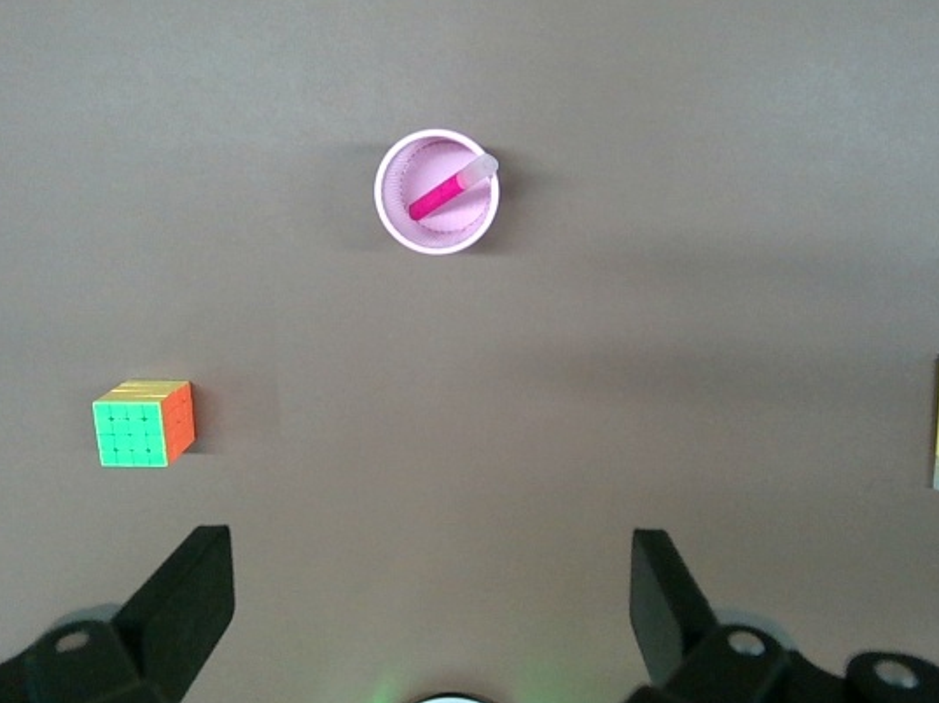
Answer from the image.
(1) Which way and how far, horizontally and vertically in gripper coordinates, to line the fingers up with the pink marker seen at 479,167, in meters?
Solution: 0.013 meters right / 0.134 meters up
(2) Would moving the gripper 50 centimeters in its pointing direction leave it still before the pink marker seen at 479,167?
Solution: no
